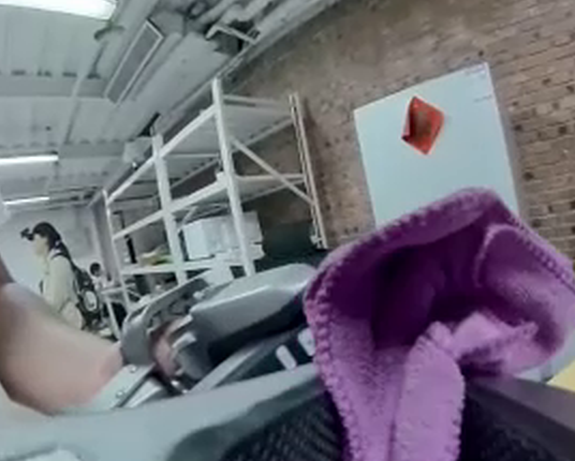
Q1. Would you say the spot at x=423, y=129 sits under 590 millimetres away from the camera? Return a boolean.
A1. False

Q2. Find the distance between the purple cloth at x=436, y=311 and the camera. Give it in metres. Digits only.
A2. 0.095

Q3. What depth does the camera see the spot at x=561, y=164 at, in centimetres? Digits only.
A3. 103.4

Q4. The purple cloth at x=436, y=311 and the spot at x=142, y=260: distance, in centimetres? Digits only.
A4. 378.2

